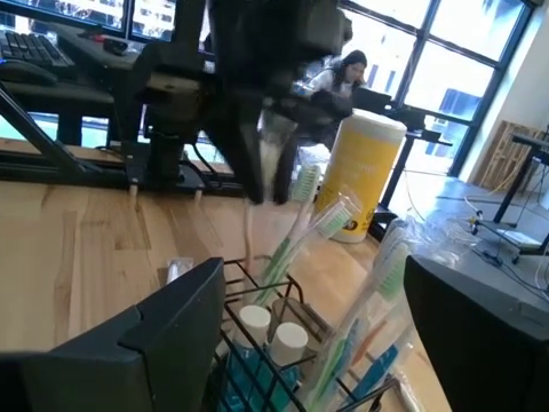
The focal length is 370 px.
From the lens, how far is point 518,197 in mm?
3805

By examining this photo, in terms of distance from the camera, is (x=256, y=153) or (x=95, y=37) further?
(x=95, y=37)

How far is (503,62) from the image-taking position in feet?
14.063

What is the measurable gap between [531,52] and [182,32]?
4.915m

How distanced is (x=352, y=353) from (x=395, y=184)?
3323 millimetres

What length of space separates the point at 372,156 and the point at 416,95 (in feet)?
13.296

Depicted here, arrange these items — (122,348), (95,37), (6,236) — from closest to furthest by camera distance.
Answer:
(122,348) → (6,236) → (95,37)

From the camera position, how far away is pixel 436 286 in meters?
0.086

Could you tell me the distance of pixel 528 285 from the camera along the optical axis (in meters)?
2.725

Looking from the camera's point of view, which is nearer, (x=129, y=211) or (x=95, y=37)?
(x=129, y=211)

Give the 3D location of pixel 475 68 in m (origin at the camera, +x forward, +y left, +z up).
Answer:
(4.254, -2.377, 1.630)

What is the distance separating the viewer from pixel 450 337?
3.19 inches

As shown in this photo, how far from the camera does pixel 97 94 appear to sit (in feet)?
2.875

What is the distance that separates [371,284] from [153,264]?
318mm

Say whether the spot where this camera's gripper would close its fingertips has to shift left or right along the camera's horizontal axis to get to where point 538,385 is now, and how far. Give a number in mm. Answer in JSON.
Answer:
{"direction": "right", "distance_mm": 28}

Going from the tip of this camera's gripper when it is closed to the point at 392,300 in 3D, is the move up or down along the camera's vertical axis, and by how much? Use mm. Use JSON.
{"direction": "down", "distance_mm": 34}

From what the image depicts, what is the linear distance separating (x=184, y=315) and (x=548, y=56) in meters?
5.430

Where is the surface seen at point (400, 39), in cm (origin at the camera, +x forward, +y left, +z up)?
(380.4, -132.8, 174.5)

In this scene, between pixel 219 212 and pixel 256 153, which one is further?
pixel 219 212

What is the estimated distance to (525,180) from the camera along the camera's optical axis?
3.646 meters

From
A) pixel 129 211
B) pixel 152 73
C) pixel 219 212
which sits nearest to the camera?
pixel 152 73

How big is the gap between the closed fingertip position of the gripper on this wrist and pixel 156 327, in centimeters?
5.6

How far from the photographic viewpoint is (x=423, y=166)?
14.821 ft

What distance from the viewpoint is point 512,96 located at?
14.007ft

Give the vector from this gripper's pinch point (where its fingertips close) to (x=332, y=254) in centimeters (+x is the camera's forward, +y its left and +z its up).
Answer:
(48.1, -7.9, -6.0)

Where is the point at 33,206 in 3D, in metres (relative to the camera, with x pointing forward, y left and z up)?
(0.496, 0.319, -0.001)

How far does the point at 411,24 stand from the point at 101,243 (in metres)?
4.207
